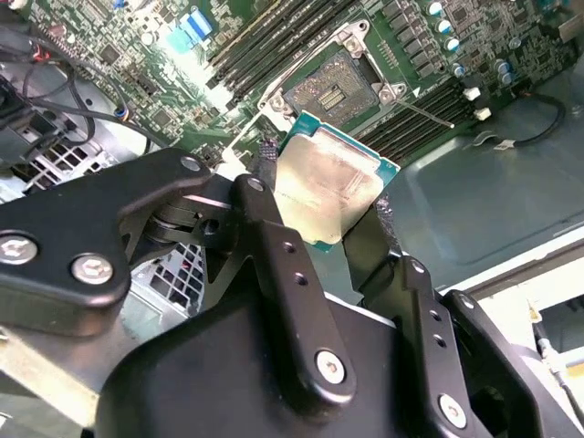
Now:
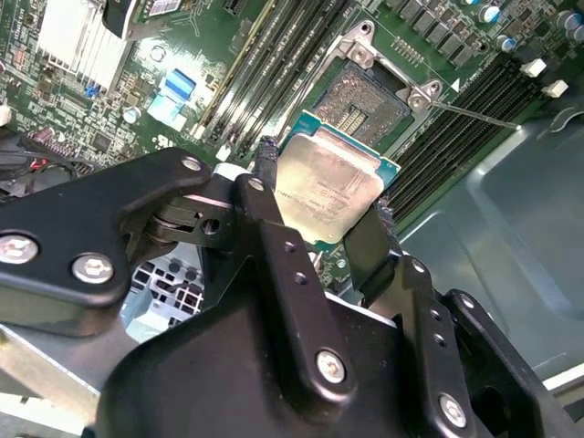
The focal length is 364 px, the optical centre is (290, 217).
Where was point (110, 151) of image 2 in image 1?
[116, 64]
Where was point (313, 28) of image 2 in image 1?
[322, 13]
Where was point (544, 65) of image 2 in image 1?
[479, 93]
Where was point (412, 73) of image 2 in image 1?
[387, 72]
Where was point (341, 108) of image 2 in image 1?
[327, 84]
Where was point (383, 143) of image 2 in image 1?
[352, 123]
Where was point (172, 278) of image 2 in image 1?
hidden
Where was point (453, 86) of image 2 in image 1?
[414, 91]
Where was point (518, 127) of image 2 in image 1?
[452, 137]
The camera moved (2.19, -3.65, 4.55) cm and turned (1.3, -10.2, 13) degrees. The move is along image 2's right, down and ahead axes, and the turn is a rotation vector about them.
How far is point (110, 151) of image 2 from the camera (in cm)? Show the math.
Same point in image 1: (116, 64)
Lens distortion: small
With the camera's turn undone = (116, 64) rotated by (-1.3, 10.2, -13) degrees = (165, 117)
Parallax in x = 165 - 110 = 55 px
Pixels from centre = 165 - 290 = -125 px
Depth = (focal length * move right - pixels from centre * move ahead) / parallax = (364 * 2.19 - (-125) * 4.55) / 55 = (797.16 - (-568.75)) / 55 = 1365.91 / 55 = 24.8 cm
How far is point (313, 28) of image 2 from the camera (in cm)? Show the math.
Same point in image 1: (322, 13)
Lens distortion: small
With the camera's turn undone = (322, 13) rotated by (-1.3, 10.2, -13) degrees = (341, 10)
Parallax in x = 341 - 313 = 28 px
Pixels from centre = 341 - 290 = 51 px
Depth = (focal length * move right - pixels from centre * move ahead) / parallax = (364 * 2.19 - 51 * 4.55) / 28 = (797.16 - 232.05) / 28 = 565.11 / 28 = 20.2 cm
